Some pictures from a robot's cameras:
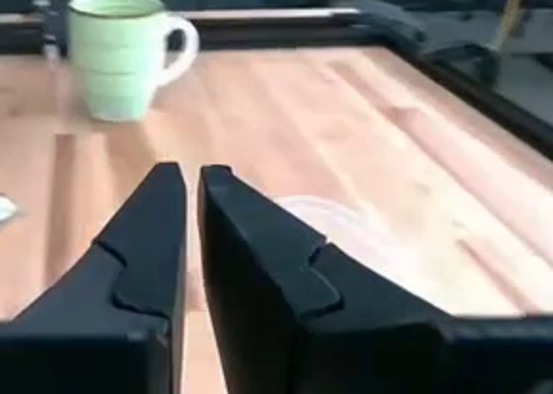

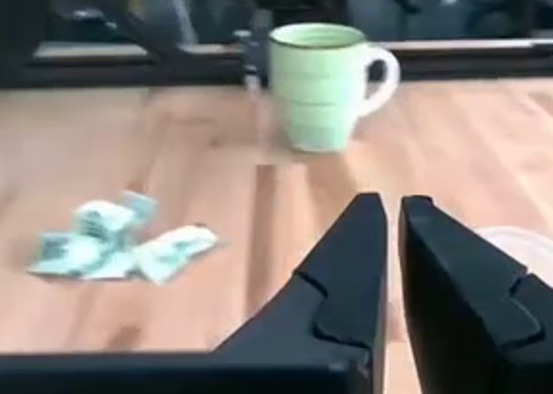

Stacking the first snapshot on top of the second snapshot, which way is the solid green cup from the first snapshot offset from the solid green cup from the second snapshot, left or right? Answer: left
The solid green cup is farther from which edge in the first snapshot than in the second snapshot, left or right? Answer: right
